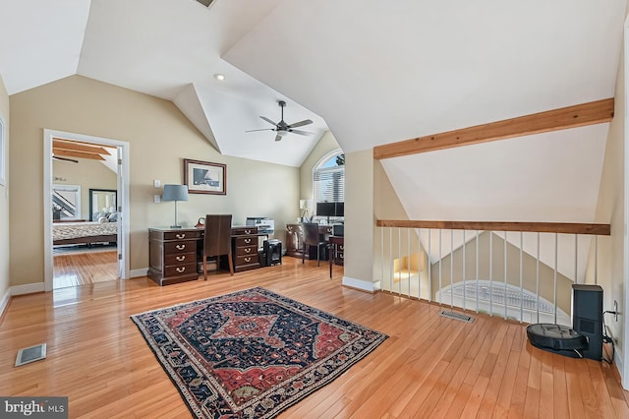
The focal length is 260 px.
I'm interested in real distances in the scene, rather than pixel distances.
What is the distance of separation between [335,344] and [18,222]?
4.21 metres

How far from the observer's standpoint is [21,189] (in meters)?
3.34

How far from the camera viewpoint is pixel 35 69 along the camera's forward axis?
2926 mm

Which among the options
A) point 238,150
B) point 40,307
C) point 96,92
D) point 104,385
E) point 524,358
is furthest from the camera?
point 238,150

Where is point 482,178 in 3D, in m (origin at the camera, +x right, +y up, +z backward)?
(2.01, 0.37, -3.14)

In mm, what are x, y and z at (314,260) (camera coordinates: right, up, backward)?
(11, -1114, -5770)

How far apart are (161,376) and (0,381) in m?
0.97

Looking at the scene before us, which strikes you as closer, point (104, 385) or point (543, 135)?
point (104, 385)

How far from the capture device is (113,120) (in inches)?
157

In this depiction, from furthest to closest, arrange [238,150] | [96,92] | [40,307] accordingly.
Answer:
[238,150] > [96,92] > [40,307]

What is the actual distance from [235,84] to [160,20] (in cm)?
144

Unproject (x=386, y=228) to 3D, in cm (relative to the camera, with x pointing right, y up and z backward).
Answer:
(102, -27, -372)

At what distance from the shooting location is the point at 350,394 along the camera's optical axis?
1546 mm

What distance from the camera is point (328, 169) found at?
6246 mm

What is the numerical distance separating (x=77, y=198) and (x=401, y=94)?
1042cm

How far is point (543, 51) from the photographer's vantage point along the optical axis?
1969mm

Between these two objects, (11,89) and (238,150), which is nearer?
(11,89)

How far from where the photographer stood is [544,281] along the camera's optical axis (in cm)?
415

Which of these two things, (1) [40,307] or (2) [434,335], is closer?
(2) [434,335]

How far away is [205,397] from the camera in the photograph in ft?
4.93

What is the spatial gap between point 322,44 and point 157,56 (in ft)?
7.23

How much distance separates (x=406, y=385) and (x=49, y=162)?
4.87m

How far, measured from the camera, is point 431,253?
4.81 m
